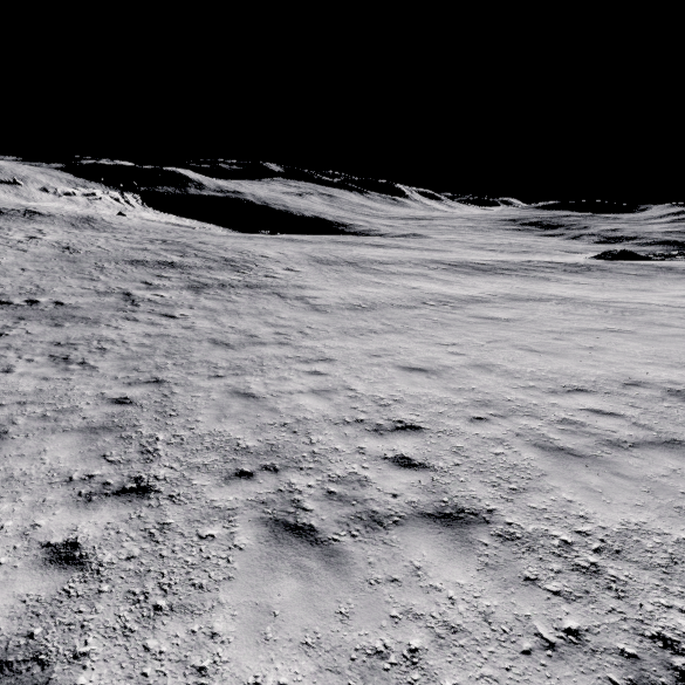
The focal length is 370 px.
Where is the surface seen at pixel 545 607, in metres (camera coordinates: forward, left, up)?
(3.16, -1.77, -2.31)

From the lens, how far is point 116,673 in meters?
2.76

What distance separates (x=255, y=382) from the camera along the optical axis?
8488 millimetres

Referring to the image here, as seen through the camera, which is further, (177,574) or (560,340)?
(560,340)

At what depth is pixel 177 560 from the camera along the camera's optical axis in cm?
377

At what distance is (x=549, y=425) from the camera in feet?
20.8

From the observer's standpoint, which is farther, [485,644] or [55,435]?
[55,435]

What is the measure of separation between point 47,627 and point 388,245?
7732 cm

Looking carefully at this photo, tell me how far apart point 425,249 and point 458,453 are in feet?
232

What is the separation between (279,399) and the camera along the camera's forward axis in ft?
24.7

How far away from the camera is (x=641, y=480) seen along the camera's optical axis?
15.8ft

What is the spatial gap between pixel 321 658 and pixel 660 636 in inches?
107

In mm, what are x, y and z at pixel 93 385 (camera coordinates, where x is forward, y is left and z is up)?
(8398, 5548, -977)

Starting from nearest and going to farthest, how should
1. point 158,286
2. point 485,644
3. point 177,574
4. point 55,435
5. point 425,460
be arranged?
point 485,644
point 177,574
point 425,460
point 55,435
point 158,286

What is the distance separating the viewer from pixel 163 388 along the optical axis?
8216mm

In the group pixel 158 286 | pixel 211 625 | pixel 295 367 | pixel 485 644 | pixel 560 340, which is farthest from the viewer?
pixel 158 286

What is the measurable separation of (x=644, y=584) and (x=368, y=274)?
25259mm

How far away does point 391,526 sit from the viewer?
4.14 m

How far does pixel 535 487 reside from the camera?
4731 mm

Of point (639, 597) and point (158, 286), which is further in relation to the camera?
point (158, 286)

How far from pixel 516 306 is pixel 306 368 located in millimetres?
13420

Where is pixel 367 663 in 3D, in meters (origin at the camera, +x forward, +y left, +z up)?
(2.77, -0.19, -2.45)

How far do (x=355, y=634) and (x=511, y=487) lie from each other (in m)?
2.76
